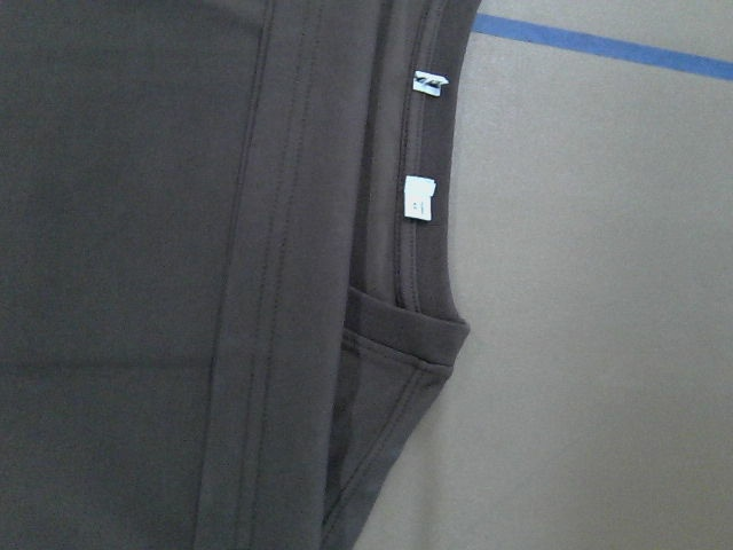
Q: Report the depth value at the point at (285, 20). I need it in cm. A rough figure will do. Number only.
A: 23
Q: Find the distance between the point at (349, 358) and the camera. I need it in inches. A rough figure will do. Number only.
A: 9
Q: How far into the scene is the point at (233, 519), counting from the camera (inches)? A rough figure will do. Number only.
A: 8
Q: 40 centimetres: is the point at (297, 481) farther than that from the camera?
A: no
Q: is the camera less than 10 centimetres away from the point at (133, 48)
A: no
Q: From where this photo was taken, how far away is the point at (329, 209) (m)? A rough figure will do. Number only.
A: 0.22
